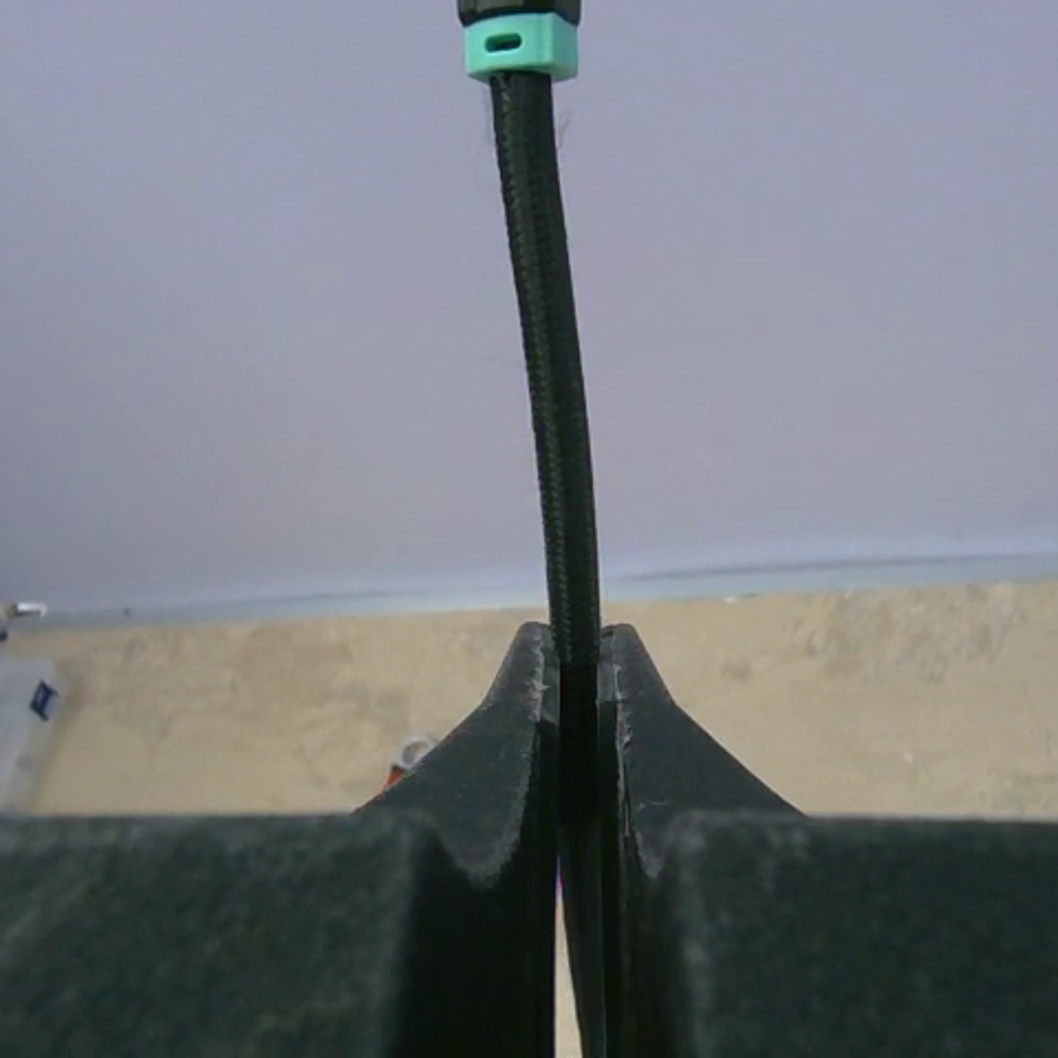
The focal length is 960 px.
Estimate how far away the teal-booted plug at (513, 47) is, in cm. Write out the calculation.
Real size ≈ 1.2 cm
Endpoints: (466, 47), (576, 47)
Size in pixels = 576 − 466 = 110 px
Distance = focal length × real size ÷ size in pixels = 960 × 1.2 ÷ 110 = 10.5 cm
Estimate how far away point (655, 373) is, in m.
0.650
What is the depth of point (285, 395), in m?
0.699
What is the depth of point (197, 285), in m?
0.631
